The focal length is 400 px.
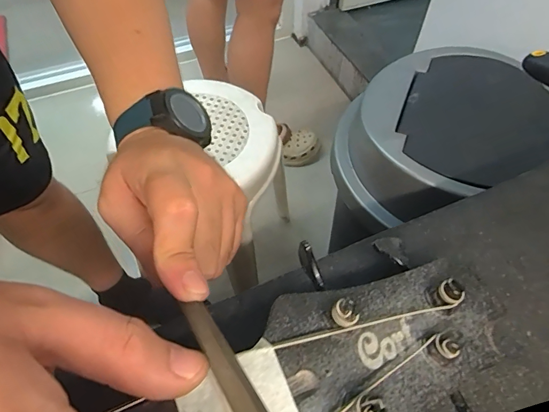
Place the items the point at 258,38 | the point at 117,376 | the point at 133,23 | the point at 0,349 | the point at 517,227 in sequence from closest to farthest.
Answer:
the point at 0,349 < the point at 117,376 < the point at 517,227 < the point at 133,23 < the point at 258,38

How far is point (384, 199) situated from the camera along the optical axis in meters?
0.583

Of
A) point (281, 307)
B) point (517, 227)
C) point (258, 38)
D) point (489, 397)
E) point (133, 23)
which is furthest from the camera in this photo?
point (258, 38)

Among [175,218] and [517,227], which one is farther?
[517,227]

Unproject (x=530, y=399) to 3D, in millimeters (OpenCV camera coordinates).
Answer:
(141, 107, 220)

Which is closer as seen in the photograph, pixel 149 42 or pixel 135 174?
pixel 135 174

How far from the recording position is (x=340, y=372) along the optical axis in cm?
17.5

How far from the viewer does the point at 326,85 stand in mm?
1586

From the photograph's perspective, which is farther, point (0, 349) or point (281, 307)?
point (281, 307)

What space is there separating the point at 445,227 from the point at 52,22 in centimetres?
281.5

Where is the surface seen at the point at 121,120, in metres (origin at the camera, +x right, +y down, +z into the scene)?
(-0.119, -0.067, 0.309)

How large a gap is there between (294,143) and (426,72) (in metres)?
0.654

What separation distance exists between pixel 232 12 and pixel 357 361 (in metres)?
1.184

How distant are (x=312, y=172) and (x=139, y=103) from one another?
3.601 feet

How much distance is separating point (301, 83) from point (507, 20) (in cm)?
91.1

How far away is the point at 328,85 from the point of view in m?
1.578

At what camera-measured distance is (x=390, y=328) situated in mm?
194

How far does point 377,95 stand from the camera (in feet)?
2.041

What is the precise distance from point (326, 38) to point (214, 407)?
1555 millimetres

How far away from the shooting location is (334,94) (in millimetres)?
1554

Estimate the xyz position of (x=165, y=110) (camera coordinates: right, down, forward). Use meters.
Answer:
(-0.080, -0.070, 0.293)

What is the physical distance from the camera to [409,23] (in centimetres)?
143.0

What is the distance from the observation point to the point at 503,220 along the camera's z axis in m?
0.281
